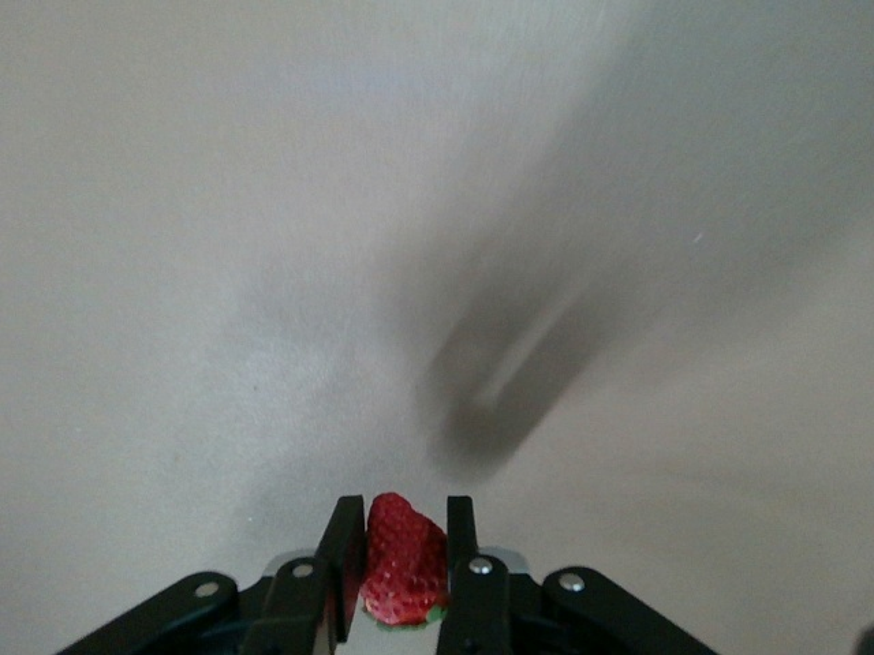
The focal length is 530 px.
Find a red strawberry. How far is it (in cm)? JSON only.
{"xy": [404, 576], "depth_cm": 14.3}
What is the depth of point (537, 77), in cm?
15.3
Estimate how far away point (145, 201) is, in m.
0.169
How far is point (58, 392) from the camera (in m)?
0.194
